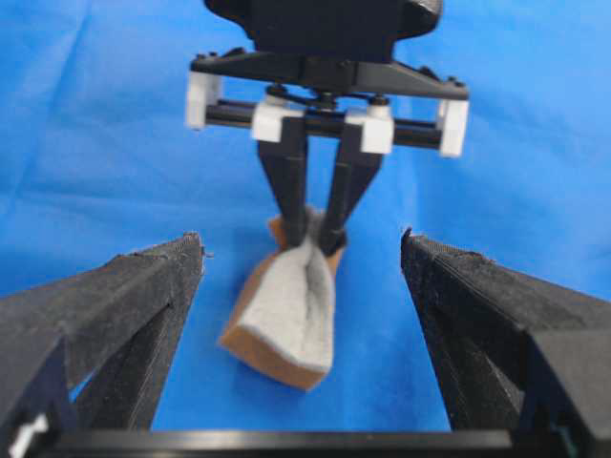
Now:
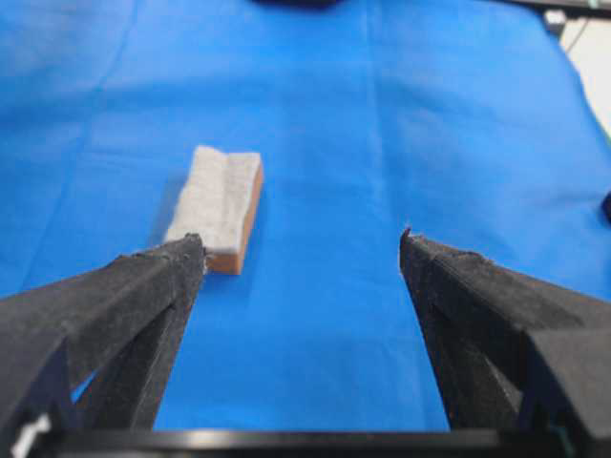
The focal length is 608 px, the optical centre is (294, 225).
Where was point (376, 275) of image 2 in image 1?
[416, 384]
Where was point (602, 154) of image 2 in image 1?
out of view
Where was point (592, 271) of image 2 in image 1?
out of view
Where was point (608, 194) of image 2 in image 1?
out of view
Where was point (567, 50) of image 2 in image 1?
out of view
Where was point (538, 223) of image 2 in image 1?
out of view
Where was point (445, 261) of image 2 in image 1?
on the gripper
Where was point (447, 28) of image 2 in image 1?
out of view
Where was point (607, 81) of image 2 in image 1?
out of view
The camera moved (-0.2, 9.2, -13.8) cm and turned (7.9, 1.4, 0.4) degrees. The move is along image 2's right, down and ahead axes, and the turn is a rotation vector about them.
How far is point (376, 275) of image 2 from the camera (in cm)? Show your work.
In image 1: (416, 384)
Lens distortion: small
Corrected for the turn = (416, 384) rotated by (-7.9, -1.4, -0.4) degrees = (407, 476)
Parallax in y = 476 − 275 = 201 px
Pixels from centre = 476 − 225 = 251 px
Depth = (focal length × move down − pixels from centre × move ahead) / parallax = (608 × 9.2 − 251 × (-13.8)) / 201 = (5593.6 − (-3463.8)) / 201 = 9057.4 / 201 = 45.1 cm
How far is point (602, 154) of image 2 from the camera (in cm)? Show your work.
In image 1: out of view, so can't triangulate
Depth by eye ≈ 55.9 cm
